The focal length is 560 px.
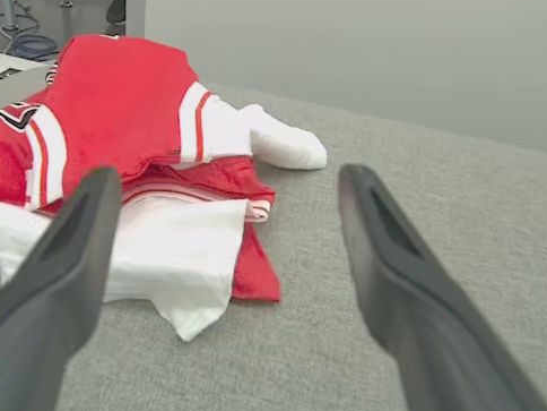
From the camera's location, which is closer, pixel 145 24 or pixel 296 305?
pixel 296 305

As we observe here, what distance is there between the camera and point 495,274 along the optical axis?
1.068 ft

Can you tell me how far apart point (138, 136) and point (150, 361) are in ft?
0.375

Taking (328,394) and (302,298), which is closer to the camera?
(328,394)

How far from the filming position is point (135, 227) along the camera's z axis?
0.284 metres

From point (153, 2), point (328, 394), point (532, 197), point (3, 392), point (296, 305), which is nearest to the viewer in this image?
point (3, 392)

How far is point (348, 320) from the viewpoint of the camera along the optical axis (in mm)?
283

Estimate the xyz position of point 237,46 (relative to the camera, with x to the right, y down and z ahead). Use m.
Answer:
(-0.048, -0.217, 0.737)

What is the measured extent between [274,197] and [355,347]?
0.309 feet

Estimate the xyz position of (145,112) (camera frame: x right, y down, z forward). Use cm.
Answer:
(-7.4, -5.3, 30.8)

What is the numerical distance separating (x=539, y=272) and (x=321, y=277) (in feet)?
0.417

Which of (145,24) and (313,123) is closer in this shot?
(313,123)

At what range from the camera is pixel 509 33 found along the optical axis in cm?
63.8

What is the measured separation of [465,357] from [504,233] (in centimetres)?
30.7

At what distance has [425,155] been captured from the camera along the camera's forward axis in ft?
1.405

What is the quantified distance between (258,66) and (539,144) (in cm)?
36.2

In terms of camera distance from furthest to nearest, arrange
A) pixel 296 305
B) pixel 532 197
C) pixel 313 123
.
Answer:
pixel 313 123
pixel 532 197
pixel 296 305

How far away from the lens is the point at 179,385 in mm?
244

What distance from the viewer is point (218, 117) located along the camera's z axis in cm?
31.0

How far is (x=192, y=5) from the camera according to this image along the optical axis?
71.8cm

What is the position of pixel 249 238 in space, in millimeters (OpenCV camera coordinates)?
(-14, 18, 313)

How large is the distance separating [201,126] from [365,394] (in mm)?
153

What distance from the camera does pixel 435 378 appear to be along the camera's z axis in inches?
2.84
